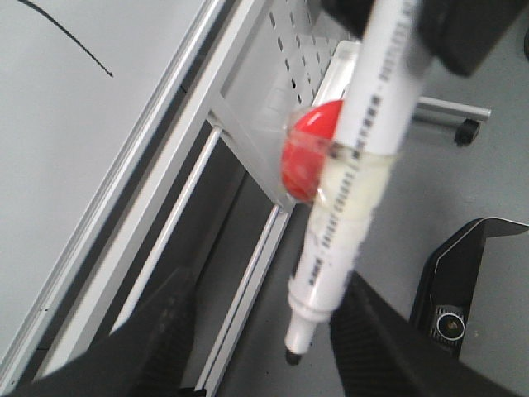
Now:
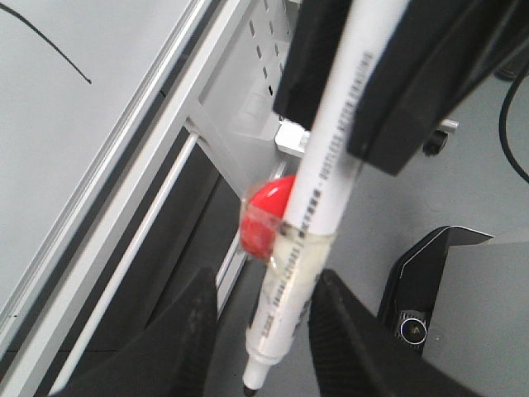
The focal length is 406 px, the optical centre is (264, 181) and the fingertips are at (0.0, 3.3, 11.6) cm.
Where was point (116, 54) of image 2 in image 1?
[136, 48]
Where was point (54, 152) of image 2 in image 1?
[78, 148]
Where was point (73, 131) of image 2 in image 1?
[96, 125]
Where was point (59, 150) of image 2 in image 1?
[83, 146]
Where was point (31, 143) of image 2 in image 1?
[55, 139]
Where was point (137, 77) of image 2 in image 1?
[156, 75]
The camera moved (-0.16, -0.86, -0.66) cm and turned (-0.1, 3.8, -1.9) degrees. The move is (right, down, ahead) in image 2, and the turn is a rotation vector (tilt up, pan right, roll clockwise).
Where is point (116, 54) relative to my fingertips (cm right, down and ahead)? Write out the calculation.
Match in image 1: (136, 48)
Lens distortion: small
Corrected for the turn = (136, 48) rotated by (0.1, -3.8, 1.9) degrees = (110, 39)
Parallax in y = 39 - 54 = -15 px
Pixels from centre = 39 - 181 = -142 px
Depth = (focal length × move down - pixels from centre × move ahead) / parallax = (406 × (-0.86) - (-142) × (-0.66)) / (-15) = (-349.16 - 93.72) / (-15) = -442.88 / (-15) = 29.5 cm
Right of the camera ≈ -10.6 cm
Down from the camera ≈ -9.2 cm
From the fingertips = (right, down, depth) - fingertips = (-10.6, -9.2, 29.5) - (0.0, 3.3, 11.6) = (-10.6, -12.5, 17.9) cm
Would closing now pinch that exact spot? no
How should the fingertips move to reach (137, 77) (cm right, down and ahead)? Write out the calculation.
Match in image 1: (156, 75)
Lens distortion: small
Corrected for the turn = (156, 75) rotated by (0.1, -3.8, 1.9) degrees = (130, 68)
Parallax in y = 68 - 77 = -9 px, too small to triangulate
Estimated depth ≈ 31.9 cm
Right of the camera = (x - centre x) × depth / focal length = (137 - 264) × 31.9 / 406 = -10.0 cm
Down from the camera = (y - centre y) × depth / focal length = (77 - 181) × 31.9 / 406 = -8.2 cm
From the fingertips = (right, down, depth) - fingertips = (-10.0, -8.2, 31.9) - (0.0, 3.3, 11.6) = (-10.0, -11.5, 20.3) cm
Would closing now pinch that exact spot? no
